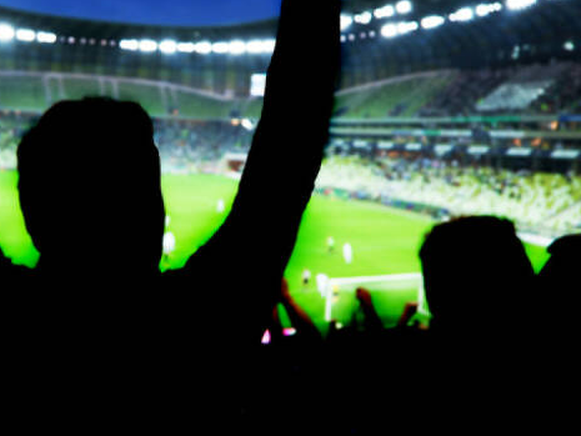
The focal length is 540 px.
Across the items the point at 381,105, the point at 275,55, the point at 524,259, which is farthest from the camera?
the point at 381,105

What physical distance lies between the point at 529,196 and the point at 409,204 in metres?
6.24

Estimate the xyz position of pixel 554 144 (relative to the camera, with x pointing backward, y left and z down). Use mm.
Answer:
(-39041, -16092, -5004)

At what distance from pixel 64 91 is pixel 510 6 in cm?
4393

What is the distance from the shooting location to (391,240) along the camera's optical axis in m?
26.9

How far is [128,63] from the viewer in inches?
2497

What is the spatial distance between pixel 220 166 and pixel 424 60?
2383 cm

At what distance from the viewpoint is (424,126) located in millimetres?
49836

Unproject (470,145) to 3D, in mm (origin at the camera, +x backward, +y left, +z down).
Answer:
(-43878, -12665, -5645)

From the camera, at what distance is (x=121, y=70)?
209 feet

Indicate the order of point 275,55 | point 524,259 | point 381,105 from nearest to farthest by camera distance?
point 275,55, point 524,259, point 381,105

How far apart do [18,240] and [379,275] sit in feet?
45.6

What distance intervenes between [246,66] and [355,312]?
6769 cm

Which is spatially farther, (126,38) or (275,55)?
(126,38)

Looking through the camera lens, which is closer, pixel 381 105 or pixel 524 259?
pixel 524 259

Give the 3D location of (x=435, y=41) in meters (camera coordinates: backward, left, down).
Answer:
(-55.48, -13.38, -17.35)

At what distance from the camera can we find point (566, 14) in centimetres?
4430

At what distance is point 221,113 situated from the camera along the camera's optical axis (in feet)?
221

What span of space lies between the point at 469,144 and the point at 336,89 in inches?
1780

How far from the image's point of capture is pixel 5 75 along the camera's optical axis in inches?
2147

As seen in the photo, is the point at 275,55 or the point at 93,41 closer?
the point at 275,55

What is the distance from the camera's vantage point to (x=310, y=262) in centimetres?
2136

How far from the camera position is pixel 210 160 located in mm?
59170
